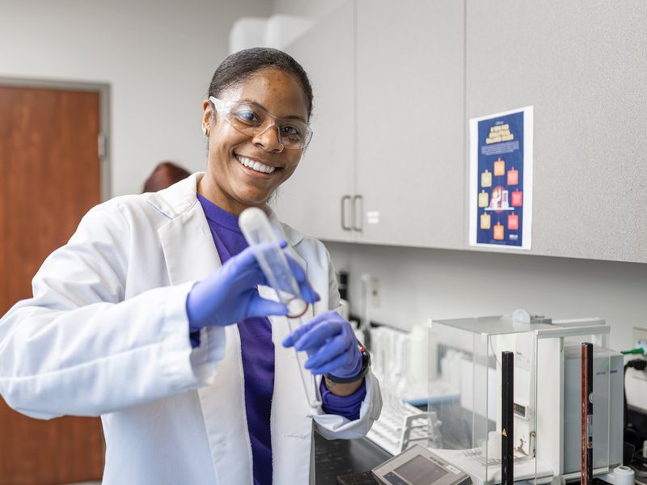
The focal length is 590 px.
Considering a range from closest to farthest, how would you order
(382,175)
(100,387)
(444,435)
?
1. (100,387)
2. (444,435)
3. (382,175)

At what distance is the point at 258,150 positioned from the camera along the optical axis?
1077 millimetres

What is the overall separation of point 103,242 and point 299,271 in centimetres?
40

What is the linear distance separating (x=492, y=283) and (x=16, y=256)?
2487 millimetres

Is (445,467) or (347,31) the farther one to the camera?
(347,31)

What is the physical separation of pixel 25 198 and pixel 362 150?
202 centimetres

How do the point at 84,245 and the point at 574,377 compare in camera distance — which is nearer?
the point at 84,245

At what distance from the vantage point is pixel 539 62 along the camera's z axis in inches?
51.4

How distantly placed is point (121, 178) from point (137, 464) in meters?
2.51

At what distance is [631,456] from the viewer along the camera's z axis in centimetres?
140

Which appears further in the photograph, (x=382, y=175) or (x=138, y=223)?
(x=382, y=175)

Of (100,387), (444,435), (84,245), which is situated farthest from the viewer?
(444,435)

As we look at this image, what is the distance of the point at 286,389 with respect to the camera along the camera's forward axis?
1.11 meters

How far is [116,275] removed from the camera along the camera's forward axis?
1.00 m

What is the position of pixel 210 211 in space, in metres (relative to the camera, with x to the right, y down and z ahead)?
(-0.23, -0.06, 1.19)

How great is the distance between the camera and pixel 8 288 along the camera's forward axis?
3.12 m

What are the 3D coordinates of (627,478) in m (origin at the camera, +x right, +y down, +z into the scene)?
(0.66, 0.51, 1.27)

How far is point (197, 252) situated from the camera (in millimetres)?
1094

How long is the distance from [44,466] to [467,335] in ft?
8.66

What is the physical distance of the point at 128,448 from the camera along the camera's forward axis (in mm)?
1013

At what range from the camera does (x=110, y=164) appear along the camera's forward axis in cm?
326

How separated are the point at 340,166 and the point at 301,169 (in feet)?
1.31

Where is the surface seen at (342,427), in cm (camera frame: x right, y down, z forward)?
(4, 35, 111)
